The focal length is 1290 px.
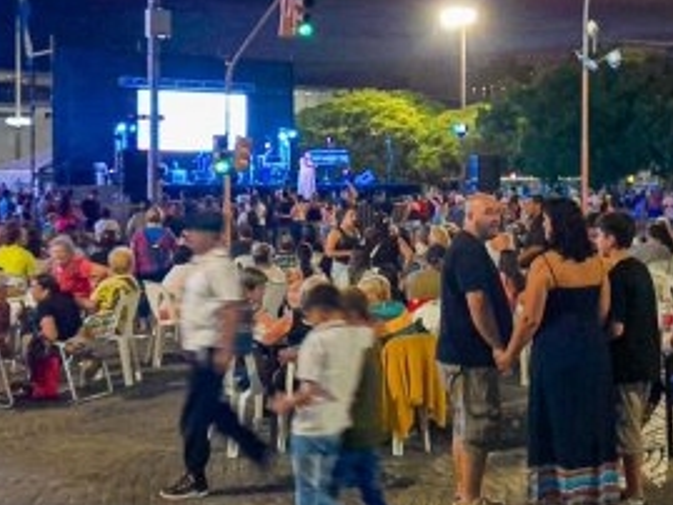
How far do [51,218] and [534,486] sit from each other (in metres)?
14.0

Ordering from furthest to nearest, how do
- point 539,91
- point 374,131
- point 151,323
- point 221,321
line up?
point 374,131
point 539,91
point 151,323
point 221,321

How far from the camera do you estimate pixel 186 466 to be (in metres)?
7.89

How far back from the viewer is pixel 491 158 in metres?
21.1

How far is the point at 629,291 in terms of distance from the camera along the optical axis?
6.90 m

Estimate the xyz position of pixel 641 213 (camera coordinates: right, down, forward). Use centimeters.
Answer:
(744, -94, 3120)

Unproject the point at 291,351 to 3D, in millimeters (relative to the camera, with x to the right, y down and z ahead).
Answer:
(-287, 634, 8390)

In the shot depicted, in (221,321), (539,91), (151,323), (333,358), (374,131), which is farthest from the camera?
(374,131)

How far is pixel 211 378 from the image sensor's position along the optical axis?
24.0 ft

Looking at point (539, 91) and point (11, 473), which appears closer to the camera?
point (11, 473)

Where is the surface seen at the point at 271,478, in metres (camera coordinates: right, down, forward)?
(-0.40, 1.40, 8.10)

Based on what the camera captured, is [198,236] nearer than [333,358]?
No

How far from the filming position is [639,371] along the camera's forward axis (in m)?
6.84

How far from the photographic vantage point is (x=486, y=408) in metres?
6.61

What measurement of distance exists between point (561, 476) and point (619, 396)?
611 mm

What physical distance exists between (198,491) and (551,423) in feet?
7.41

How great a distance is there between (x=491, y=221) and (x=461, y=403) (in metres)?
0.96

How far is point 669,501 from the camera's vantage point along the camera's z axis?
7387mm

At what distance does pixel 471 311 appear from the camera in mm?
6492

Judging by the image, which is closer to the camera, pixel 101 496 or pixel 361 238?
pixel 101 496

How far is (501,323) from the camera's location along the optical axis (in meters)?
6.62

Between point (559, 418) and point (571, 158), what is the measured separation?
134 ft

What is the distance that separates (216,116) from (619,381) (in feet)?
135
